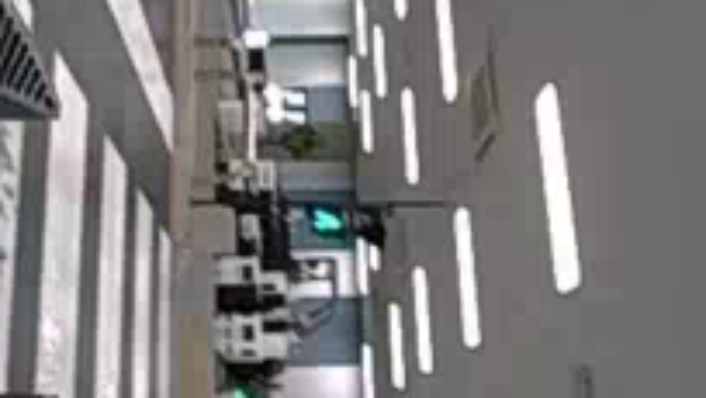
From the viewpoint of this photo, the spot at pixel (x=624, y=154) is 3.70 metres away.
Weighing the spot at pixel (x=327, y=278) against the spot at pixel (x=171, y=209) for camera distance, the nearer is the spot at pixel (x=171, y=209).
Of the spot at pixel (x=496, y=233) and the spot at pixel (x=607, y=112), the lower depth value goes to the spot at pixel (x=607, y=112).
Of the spot at pixel (x=662, y=389) and the spot at pixel (x=102, y=81), the more distant from the viewpoint is the spot at pixel (x=102, y=81).
